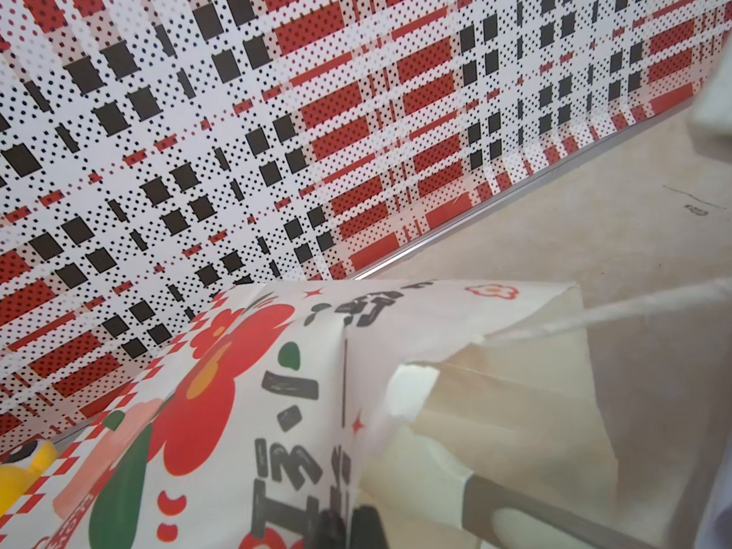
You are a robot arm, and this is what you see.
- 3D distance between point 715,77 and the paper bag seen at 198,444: 170 millimeters
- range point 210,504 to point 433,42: 466 millimeters
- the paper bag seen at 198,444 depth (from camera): 134 millimeters
